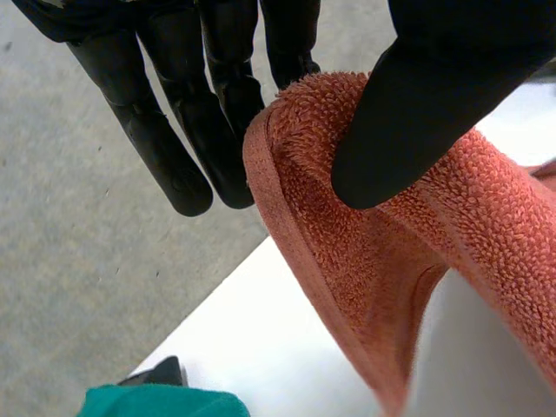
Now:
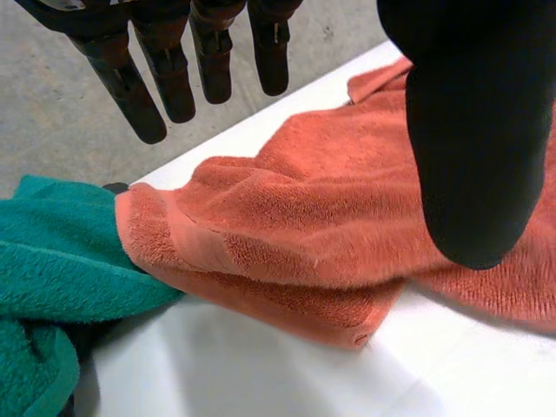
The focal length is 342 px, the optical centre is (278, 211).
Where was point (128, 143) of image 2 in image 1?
[163, 297]
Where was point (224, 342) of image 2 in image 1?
out of view
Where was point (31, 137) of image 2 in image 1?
[80, 320]
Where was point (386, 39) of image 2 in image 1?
hidden
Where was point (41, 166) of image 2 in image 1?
[91, 342]
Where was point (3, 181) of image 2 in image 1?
[62, 365]
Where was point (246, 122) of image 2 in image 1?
[264, 247]
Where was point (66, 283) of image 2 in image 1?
out of view
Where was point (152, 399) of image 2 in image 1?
out of view
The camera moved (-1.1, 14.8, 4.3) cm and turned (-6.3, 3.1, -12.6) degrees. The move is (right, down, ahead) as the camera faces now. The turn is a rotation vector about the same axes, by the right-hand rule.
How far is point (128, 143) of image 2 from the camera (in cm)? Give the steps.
In image 1: (163, 297)
Lens distortion: small
With the camera's turn undone = (163, 297) rotated by (6.3, -3.1, 12.6) degrees = (132, 231)
Shift in y = 231 − 143 = 88 px
Pixels from centre = 231 − 211 = 20 px
Depth = (focal length × move down − pixels from centre × move ahead) / shift = (342 × 14.8 − 20 × 4.3) / 88 = (5061.6 − 86) / 88 = 4975.6 / 88 = 56.5 cm
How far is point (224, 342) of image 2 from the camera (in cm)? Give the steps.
In image 1: out of view, so can't triangulate
Depth by eye ≈ 21.7 cm
